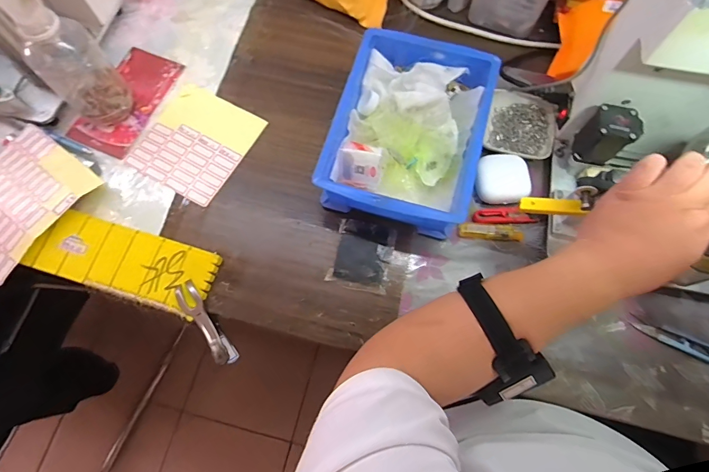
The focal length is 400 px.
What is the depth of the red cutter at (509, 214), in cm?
50.8
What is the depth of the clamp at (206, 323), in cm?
48.0
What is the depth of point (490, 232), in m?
0.50
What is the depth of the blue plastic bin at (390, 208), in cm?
51.5
